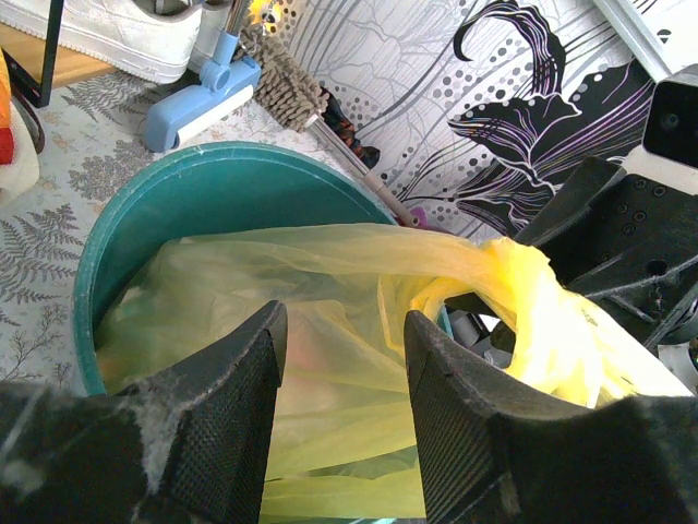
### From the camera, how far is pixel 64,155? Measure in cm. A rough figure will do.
It's 49 centimetres away.

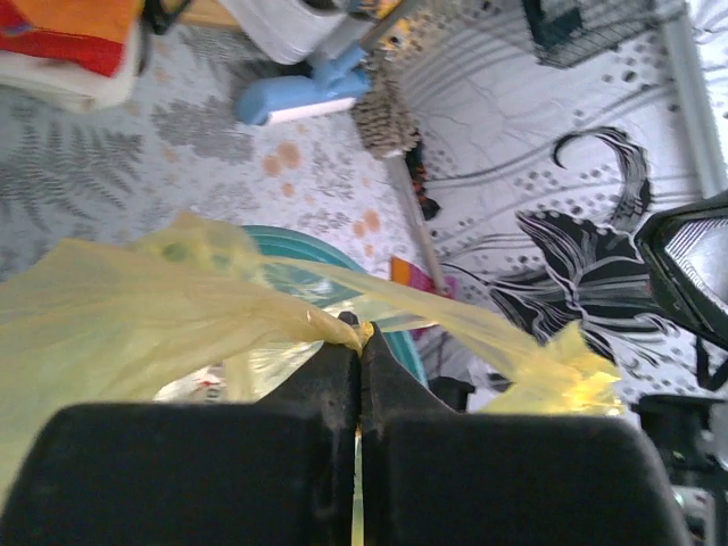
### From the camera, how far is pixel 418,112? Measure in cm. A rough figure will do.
It's 87 centimetres away.

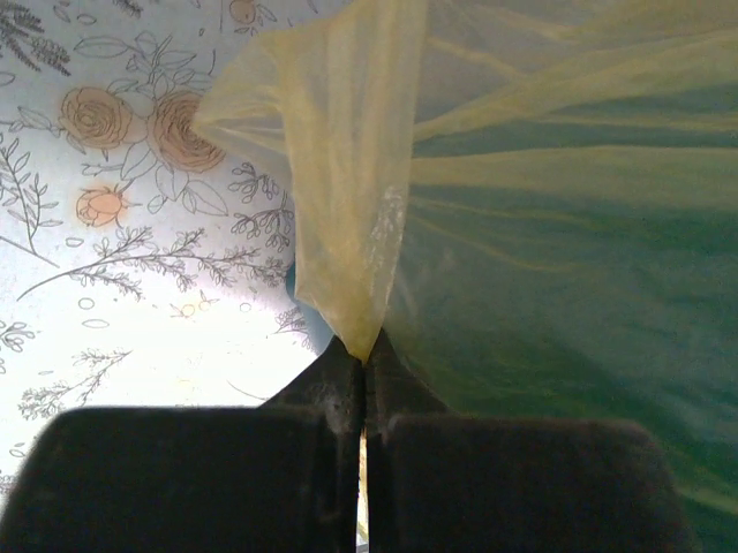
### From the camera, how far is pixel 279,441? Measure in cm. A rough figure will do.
It's 3 centimetres away.

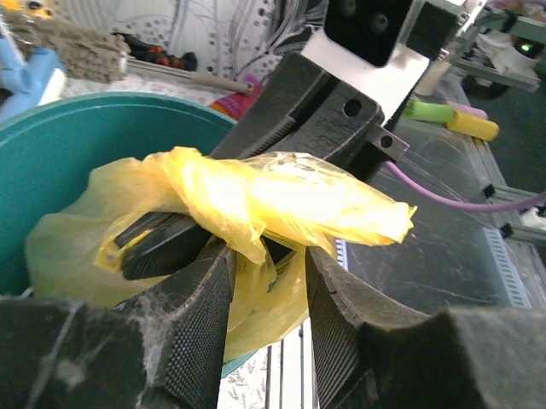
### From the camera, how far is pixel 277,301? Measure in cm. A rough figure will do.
It's 15 centimetres away.

